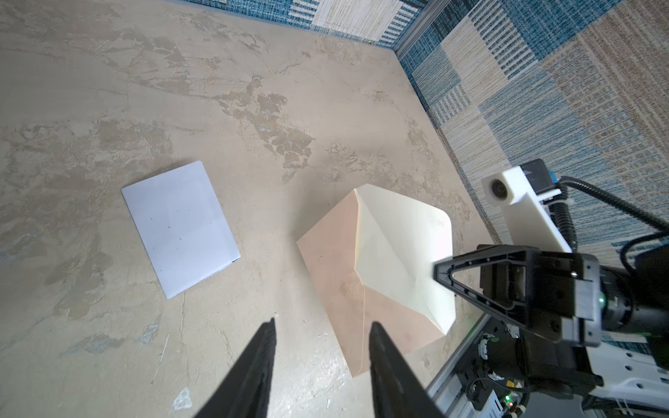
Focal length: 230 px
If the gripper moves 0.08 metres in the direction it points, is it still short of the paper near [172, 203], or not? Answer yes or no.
Yes.
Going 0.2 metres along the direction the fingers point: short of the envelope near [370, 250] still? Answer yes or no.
No.
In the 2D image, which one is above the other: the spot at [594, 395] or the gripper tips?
The gripper tips.
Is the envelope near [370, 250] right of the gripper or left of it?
Right.
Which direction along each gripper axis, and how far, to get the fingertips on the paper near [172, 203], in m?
0.173 metres left, 0.039 metres down, 0.189 metres forward.
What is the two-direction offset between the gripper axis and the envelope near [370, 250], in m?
0.051 metres right, 0.055 metres down.
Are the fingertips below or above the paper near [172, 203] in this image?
Below.
